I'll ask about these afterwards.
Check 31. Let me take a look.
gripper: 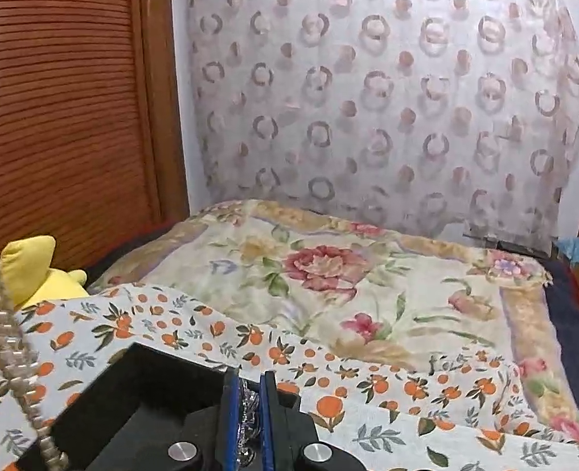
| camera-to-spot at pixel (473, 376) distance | 51.9 centimeters |
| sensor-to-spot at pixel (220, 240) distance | 111.9 centimeters |
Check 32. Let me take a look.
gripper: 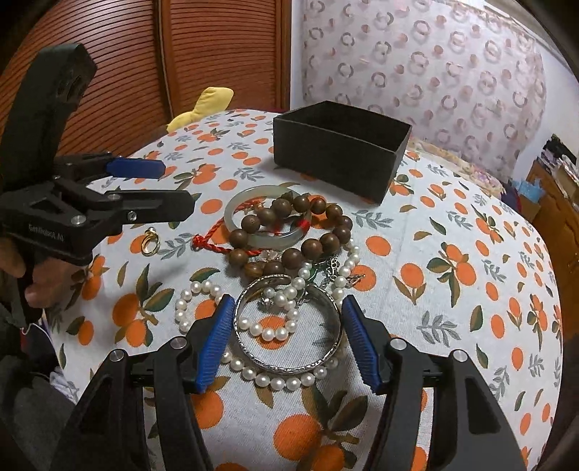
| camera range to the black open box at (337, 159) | 19.4 centimeters |
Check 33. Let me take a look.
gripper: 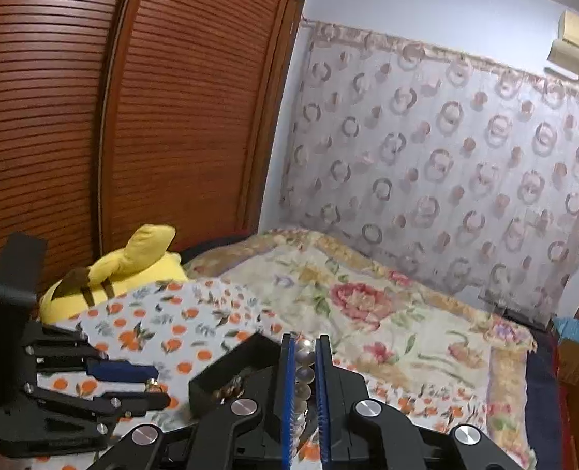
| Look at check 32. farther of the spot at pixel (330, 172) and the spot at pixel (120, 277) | the spot at pixel (330, 172) |
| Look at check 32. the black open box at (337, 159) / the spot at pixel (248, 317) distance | 15.6 centimeters |
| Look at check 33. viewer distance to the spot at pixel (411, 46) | 174.6 centimeters |
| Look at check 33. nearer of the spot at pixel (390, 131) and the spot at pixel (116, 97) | the spot at pixel (116, 97) |
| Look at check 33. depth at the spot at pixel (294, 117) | 228.4 centimeters |
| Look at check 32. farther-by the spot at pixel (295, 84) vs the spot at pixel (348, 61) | 37.9 centimeters |
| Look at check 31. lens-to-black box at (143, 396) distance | 23.1 centimeters |
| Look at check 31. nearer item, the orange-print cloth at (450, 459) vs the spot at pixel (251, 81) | the orange-print cloth at (450, 459) |
